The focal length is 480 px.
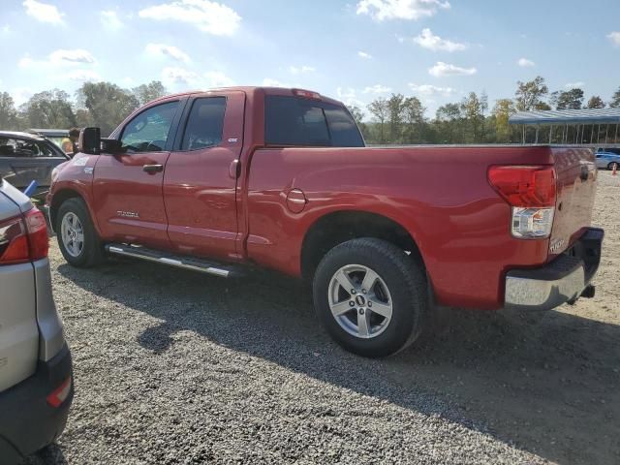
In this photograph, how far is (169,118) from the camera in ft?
15.2

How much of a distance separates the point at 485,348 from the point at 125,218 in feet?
11.7

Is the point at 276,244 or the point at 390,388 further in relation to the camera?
the point at 276,244

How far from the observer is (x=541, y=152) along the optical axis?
264 centimetres

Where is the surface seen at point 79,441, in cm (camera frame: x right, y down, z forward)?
(-116, 105, 243)

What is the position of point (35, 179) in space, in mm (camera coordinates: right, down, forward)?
(-5260, -1011, 9242)

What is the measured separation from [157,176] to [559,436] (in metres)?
3.70

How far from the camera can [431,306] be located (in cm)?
321

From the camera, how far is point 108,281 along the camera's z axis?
5.12 meters

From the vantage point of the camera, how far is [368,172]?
3154 millimetres

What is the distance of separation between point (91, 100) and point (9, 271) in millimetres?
83994

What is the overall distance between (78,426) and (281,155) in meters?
2.18

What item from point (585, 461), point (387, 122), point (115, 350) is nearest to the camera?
point (585, 461)

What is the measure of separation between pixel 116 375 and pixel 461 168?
2492 mm

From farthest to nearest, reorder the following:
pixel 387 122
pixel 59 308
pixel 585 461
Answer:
pixel 387 122 > pixel 59 308 > pixel 585 461

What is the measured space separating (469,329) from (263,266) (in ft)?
5.75

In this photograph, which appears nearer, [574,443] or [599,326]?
[574,443]

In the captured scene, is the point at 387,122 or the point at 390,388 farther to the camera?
the point at 387,122

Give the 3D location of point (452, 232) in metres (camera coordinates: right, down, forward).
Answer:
(0.85, 0.00, 2.86)

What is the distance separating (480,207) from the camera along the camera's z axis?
2744 millimetres

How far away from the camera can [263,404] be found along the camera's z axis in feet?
9.09

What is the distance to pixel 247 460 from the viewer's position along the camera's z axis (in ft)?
7.55

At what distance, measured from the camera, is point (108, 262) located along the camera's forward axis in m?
5.83
